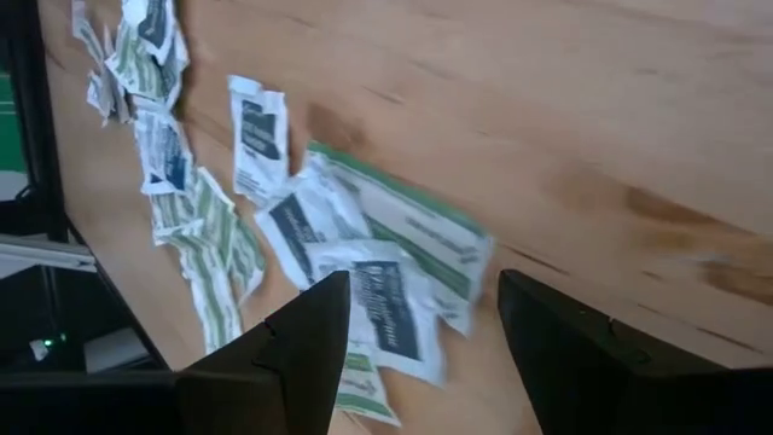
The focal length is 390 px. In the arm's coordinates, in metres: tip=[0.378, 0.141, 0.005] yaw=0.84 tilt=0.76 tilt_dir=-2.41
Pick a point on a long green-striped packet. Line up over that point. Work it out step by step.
Long green-striped packet: pixel (449, 243)
Going straight down, the gripper lands at: (454, 271)
Offset right in the picture ~ -0.003 m
Offset up in the picture ~ 0.008 m
Picture right, in the arm's axes = (cos(yaw), sin(yaw)) = (cos(0.84), sin(0.84)) = (0.667, 0.745)
Picture up, in the arm's axes = (-sin(yaw), cos(yaw)) = (-0.745, 0.667)
Move = offset right * picture right + offset up * picture up = -0.003 * (0.667, 0.745) + 0.008 * (-0.745, 0.667) = (-0.008, 0.003) m
Target = tip + move = (0.378, 0.141) + (-0.008, 0.003) = (0.370, 0.144) m
Length of the move = sqrt((-0.008)**2 + 0.003**2) = 0.009 m
Lined up before the move (within 0.02 m)? 0.009 < 0.02, so yes
